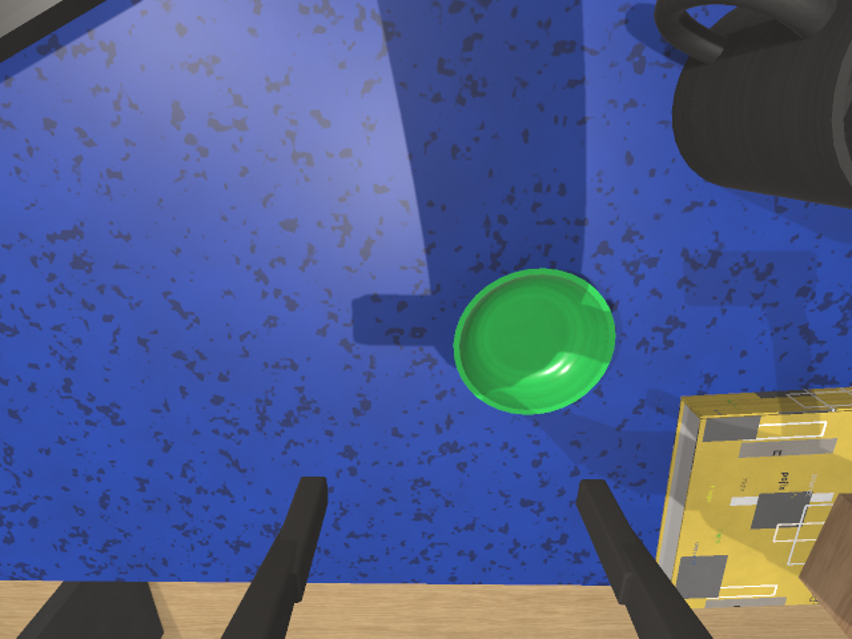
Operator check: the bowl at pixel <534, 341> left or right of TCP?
Right.
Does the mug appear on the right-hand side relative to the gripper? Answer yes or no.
Yes.
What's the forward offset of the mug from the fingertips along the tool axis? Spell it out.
Two inches.
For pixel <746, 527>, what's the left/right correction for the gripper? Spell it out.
Seven inches right.
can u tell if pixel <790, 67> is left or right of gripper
Right.
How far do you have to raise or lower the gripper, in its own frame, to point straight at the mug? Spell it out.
Four inches up.
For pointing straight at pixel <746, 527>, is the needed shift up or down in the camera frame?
Down.
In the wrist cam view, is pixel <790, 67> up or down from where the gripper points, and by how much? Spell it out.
Five inches up.
